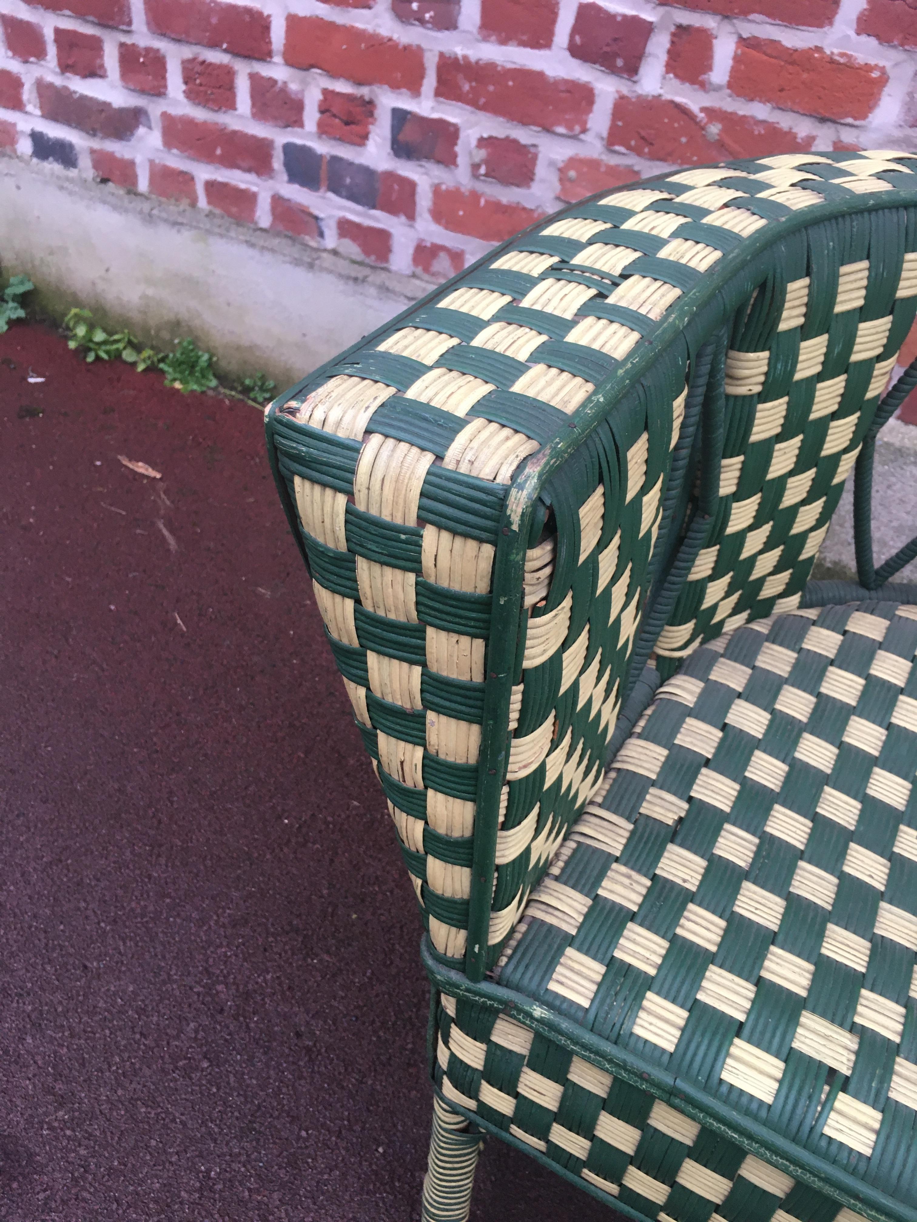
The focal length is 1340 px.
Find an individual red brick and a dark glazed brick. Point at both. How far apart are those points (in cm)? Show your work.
Individual red brick: pixel (696, 133), depth ≈ 140.4 cm
Dark glazed brick: pixel (89, 112), depth ≈ 179.1 cm
Difference across the image ≈ 75.9 cm
Depth difference = 179.1 - 140.4 = 38.7 cm
Straight-line distance = sqrt(difference across the image^2 + depth difference^2) = sqrt(75.9^2 + 38.7^2) = 85.2 cm
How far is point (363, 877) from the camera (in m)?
1.419
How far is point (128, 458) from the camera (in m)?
1.874
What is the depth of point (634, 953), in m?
0.955
